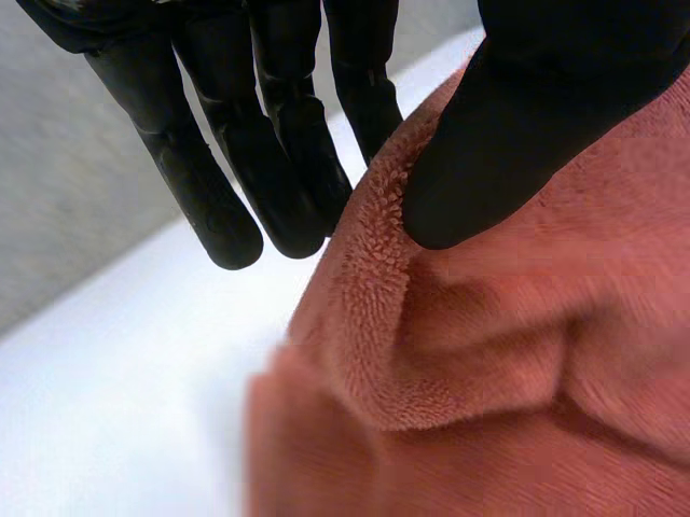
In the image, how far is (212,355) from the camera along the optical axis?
413 millimetres

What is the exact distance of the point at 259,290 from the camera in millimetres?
469

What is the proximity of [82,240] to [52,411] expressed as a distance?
27.8 centimetres

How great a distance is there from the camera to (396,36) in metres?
0.84

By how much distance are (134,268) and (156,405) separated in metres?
0.27

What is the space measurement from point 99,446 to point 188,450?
8.8 centimetres

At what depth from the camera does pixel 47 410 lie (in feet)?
1.33

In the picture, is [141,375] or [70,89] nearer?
[141,375]

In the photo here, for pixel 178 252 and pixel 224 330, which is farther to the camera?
pixel 178 252

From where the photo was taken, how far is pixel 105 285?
0.57 m

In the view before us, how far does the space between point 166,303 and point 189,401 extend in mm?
150

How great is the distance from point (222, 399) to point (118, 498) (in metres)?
0.10

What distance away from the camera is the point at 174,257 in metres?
0.57

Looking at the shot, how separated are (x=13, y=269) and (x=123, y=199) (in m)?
0.17

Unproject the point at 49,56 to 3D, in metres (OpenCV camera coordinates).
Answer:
(-0.376, -0.261, 0.531)

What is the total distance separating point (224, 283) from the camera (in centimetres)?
49.1

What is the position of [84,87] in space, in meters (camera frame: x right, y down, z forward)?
(-0.349, -0.233, 0.560)

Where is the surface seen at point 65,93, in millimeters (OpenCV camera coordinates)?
(-368, -222, 549)

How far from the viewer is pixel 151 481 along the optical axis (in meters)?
0.33

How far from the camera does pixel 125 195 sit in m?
0.62
